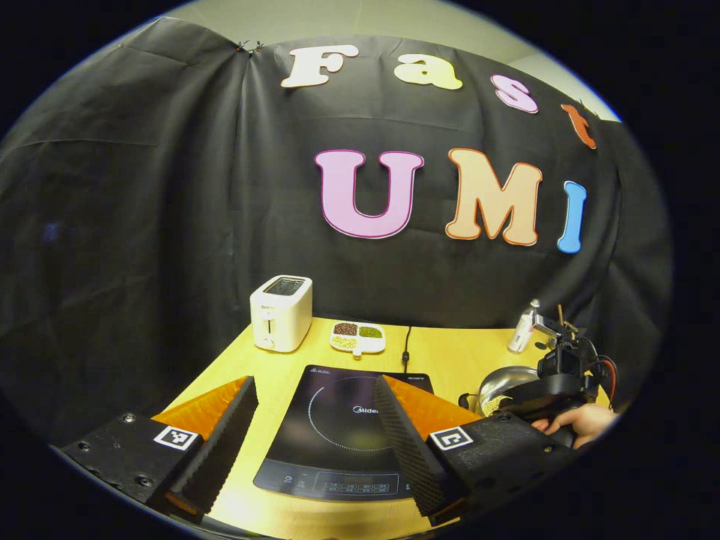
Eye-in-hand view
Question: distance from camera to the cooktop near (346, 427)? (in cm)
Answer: 31.7cm

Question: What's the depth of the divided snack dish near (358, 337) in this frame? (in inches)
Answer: 26.3in

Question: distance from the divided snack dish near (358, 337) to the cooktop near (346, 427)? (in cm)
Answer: 36.0cm

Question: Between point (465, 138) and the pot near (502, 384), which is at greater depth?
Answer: point (465, 138)

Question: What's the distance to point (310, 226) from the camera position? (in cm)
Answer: 76.3cm

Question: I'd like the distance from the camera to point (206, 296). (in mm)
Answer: 728mm

